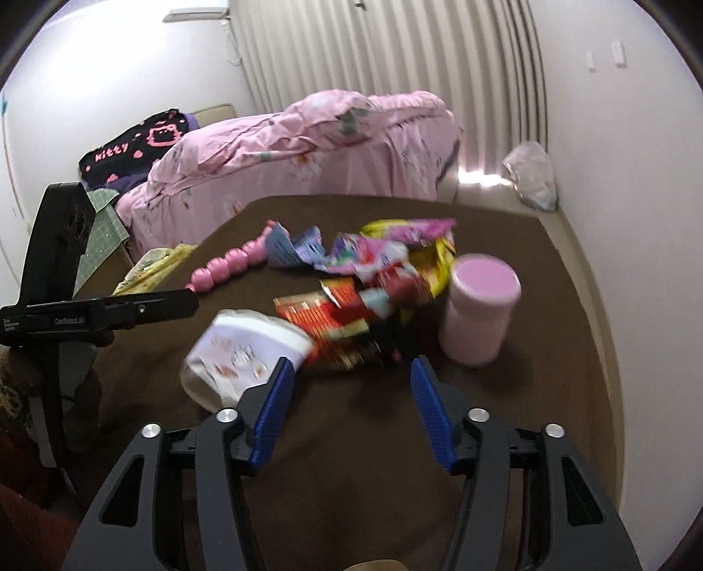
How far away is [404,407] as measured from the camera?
0.169 m

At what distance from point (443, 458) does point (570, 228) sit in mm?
1571

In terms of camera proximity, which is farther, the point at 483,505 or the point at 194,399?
the point at 194,399

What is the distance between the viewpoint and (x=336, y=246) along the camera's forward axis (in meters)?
0.315

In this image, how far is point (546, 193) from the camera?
128.6 centimetres

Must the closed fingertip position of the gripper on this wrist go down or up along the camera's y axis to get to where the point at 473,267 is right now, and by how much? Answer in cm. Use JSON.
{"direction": "up", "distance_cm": 5.5}

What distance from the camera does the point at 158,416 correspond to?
16.7 cm

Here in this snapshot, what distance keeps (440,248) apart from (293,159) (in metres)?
0.480

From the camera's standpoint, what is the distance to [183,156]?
660 millimetres

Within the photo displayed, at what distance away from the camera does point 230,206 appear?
742mm

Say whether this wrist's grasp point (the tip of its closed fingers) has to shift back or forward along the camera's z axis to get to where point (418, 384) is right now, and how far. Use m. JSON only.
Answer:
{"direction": "back", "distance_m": 0.024}

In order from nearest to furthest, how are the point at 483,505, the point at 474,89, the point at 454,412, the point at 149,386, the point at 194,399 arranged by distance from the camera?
1. the point at 483,505
2. the point at 454,412
3. the point at 194,399
4. the point at 149,386
5. the point at 474,89

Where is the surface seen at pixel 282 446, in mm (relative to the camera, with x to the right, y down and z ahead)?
(-46, 99, 153)

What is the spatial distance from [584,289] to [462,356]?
1.036 meters

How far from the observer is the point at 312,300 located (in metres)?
0.228

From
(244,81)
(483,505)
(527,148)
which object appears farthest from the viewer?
(244,81)

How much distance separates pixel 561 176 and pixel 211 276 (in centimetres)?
185.7

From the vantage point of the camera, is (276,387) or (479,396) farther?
(479,396)

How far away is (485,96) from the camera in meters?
1.461

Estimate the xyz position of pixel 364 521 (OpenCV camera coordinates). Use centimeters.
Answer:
(0.7, 12.7, 11.2)

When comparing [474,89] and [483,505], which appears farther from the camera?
[474,89]

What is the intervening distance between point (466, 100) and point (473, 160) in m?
0.508

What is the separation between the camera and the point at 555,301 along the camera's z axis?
226mm

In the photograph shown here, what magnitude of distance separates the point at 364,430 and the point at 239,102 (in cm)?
313.5

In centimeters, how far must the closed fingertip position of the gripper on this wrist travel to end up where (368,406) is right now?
5.9

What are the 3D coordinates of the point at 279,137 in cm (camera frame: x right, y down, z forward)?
(-17.1, -36.8, 54.3)

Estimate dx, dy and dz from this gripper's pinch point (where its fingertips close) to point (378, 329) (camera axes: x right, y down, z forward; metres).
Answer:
(0.017, -0.012, 0.058)
